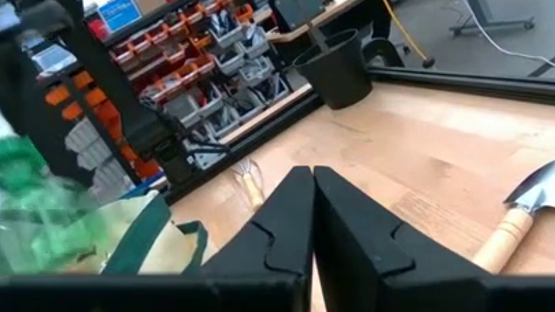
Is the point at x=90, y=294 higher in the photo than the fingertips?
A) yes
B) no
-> B) no
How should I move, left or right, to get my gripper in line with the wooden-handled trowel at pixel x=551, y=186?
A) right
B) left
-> A) right
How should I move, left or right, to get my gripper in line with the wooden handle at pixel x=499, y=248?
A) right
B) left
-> A) right
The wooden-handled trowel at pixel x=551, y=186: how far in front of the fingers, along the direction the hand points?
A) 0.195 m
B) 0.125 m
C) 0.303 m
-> A) 0.195 m
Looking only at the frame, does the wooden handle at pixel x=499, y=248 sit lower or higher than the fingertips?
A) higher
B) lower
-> B) lower
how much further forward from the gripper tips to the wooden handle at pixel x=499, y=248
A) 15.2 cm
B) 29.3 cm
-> A) 15.2 cm
